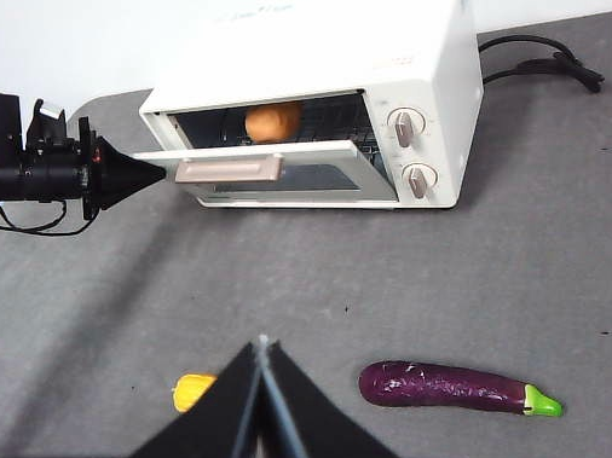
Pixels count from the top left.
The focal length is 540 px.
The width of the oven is 0.250 meters.
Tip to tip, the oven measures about 0.476 meters.
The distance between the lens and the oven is 0.587 meters.
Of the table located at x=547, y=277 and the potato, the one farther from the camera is the potato.
